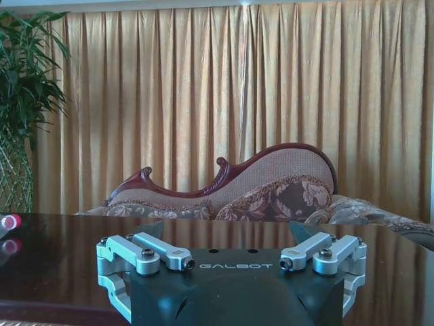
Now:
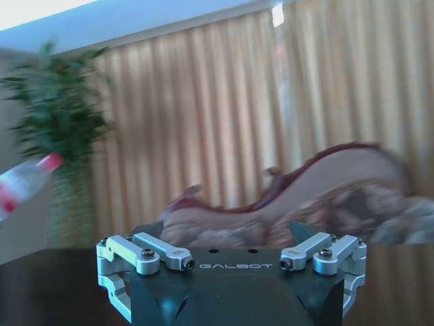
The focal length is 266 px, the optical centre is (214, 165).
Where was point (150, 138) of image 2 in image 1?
[105, 115]
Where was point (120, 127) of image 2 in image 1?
[73, 100]
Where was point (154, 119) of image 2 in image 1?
[111, 96]
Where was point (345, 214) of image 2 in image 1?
[281, 205]
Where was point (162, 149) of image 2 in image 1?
[116, 128]
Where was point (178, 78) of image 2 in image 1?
[141, 58]
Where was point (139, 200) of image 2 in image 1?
[87, 178]
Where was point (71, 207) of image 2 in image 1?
[10, 177]
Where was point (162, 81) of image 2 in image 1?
[123, 59]
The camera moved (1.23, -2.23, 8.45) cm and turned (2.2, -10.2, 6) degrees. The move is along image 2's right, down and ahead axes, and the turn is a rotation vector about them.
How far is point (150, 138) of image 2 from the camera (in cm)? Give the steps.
Match in image 1: (105, 115)
Lens distortion: small
With the camera's turn undone = (105, 115) rotated by (-2.2, 10.2, -6) degrees = (154, 137)
Disparity in x = 154 - 150 = 4 px, too small to triangulate
Depth ≈ 261.0 cm
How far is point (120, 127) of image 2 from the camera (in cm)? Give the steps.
Match in image 1: (73, 100)
Lens distortion: small
With the camera's turn undone = (73, 100) rotated by (-2.2, 10.2, -6) degrees = (125, 127)
Disparity in x = 125 - 120 = 5 px, too small to triangulate
Depth ≈ 268.5 cm
